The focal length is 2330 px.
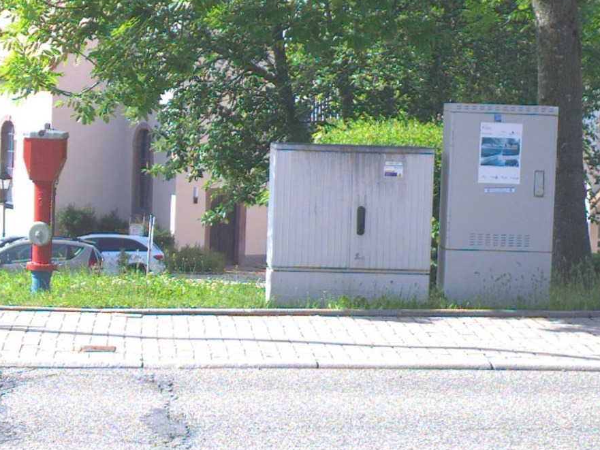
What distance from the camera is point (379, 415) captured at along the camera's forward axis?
38.2 ft

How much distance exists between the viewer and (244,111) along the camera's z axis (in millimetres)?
28219

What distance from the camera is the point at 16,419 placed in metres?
11.3

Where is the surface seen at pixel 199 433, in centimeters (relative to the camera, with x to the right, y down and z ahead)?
(-47, 97, 1091)

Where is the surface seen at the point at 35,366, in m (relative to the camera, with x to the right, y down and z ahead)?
(-1.51, 0.80, 13.29)

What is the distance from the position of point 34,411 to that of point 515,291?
5367 millimetres

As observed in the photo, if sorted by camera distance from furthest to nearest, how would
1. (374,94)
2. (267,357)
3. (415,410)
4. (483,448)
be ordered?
(374,94)
(267,357)
(415,410)
(483,448)

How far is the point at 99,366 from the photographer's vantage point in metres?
13.3

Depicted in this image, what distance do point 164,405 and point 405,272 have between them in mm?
4578

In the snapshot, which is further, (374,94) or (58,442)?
(374,94)

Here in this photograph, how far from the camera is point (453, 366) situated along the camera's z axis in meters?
13.6

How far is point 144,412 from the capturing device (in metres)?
11.6

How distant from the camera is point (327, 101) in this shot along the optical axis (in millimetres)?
27901

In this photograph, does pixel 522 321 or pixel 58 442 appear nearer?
pixel 58 442

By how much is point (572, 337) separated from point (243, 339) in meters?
2.13

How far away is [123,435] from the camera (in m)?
10.9

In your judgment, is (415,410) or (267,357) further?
(267,357)

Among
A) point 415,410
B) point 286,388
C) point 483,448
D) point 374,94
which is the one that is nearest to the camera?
point 483,448

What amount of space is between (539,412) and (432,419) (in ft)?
2.13

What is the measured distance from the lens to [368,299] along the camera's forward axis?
16.1 m

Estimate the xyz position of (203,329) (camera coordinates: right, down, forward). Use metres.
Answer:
(-0.62, 0.67, 15.09)

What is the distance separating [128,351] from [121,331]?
0.86 m

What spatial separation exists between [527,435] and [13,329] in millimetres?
4588
